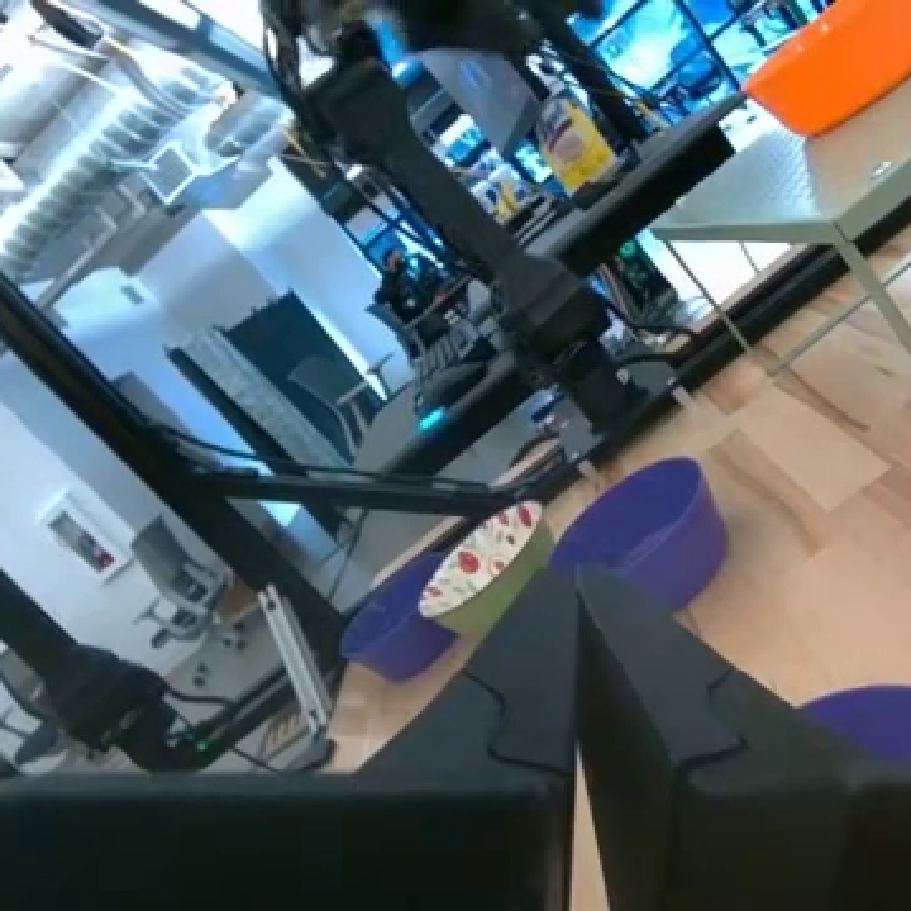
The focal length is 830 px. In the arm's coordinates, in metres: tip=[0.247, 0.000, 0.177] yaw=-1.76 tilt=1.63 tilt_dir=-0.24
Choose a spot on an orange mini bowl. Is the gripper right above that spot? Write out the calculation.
Orange mini bowl: pixel (861, 49)
Spot straight below the gripper: below the picture
Error right in the picture ~ 0.227 m
Error up in the picture ~ 0.370 m
Picture right, in the arm's axes = (cos(yaw), sin(yaw)) = (cos(-1.76), sin(-1.76)) = (-0.188, -0.982)
Picture up, in the arm's axes = (-sin(yaw), cos(yaw)) = (0.982, -0.188)
Move = error right * picture right + error up * picture up = 0.227 * (-0.188, -0.982) + 0.370 * (0.982, -0.188) = (0.321, -0.292) m
New position = tip + move = (0.247, 0.000) + (0.321, -0.292) = (0.568, -0.292) m
Distance to move = sqrt(0.321**2 + (-0.292)**2) = 0.434 m
Lined up (within 0.02 m)? 0.434 >= 0.02, so no
